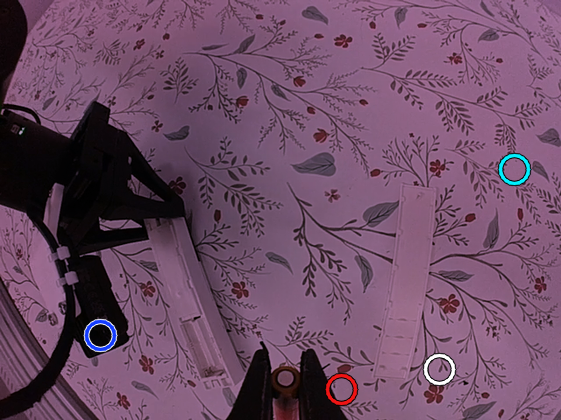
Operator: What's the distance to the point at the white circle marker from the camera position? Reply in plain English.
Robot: The camera's distance to the point at the white circle marker comes out to 18.7 cm.
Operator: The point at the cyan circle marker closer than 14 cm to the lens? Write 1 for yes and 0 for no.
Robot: 0
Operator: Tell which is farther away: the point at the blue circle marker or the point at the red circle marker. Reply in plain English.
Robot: Depth comparison of the point at the blue circle marker and the point at the red circle marker: the farther is the point at the red circle marker.
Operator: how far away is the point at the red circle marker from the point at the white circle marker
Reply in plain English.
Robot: The distance separating the point at the white circle marker and the point at the red circle marker is roughly 7.9 cm.
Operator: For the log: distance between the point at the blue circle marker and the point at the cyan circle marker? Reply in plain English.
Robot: The point at the cyan circle marker lies at a distance from the point at the blue circle marker of about 31.2 cm.
